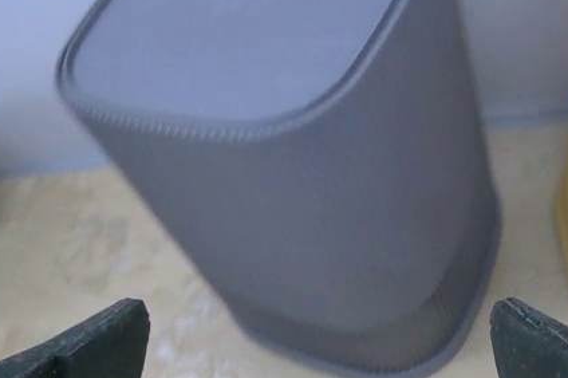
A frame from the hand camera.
> Align with the dark grey bin @ x=281, y=134: left or right?
Left.
> Can you tell how far the dark grey bin @ x=281, y=134 is from the camera (centimetres)? No need to be exact.
Approx. 26 centimeters.
